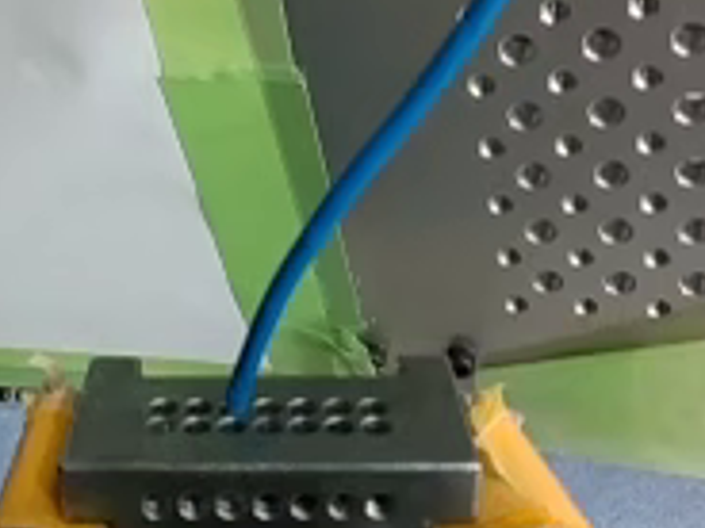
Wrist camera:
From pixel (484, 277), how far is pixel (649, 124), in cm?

7.4 centimeters

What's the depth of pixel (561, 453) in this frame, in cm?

39.3 centimeters

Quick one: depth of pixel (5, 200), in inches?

15.2 inches

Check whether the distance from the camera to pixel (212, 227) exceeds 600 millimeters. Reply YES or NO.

NO

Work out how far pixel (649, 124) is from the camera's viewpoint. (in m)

0.303 meters

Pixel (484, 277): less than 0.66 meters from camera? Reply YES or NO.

YES

